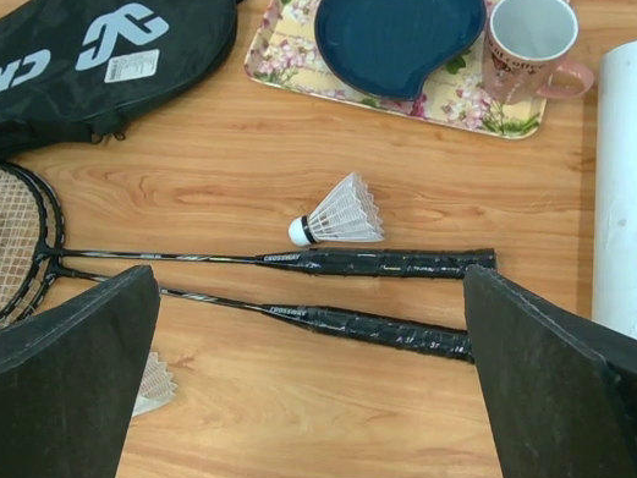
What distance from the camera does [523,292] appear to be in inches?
4.65

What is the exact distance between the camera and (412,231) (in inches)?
18.66

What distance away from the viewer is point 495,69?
17.45 inches

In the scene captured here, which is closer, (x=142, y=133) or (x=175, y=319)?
(x=175, y=319)

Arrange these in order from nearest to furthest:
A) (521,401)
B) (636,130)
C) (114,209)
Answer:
(521,401) → (636,130) → (114,209)

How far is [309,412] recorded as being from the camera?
17.30 inches

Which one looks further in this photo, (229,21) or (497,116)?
(229,21)

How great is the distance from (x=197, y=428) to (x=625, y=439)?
42.0cm

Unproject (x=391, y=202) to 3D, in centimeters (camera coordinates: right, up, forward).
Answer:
(6.7, 3.4, 48.5)

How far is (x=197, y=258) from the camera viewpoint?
0.488 meters

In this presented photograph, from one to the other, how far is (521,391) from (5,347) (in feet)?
0.324

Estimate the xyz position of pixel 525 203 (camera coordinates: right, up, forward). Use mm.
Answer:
(184, 32, 469)

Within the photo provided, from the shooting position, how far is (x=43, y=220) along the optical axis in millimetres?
506

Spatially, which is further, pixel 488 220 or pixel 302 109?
pixel 302 109

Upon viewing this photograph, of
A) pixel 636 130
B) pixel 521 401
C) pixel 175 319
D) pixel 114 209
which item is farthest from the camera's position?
pixel 114 209

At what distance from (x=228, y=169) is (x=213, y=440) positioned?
0.248 m

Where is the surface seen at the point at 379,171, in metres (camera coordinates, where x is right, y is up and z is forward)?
(0.058, 0.064, 0.496)

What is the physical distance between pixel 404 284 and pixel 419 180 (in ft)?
0.327

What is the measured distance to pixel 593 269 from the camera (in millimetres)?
419

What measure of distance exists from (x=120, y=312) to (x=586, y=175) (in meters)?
0.455

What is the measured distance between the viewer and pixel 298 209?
1.619 feet

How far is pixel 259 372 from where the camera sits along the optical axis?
0.454m

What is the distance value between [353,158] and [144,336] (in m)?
0.384
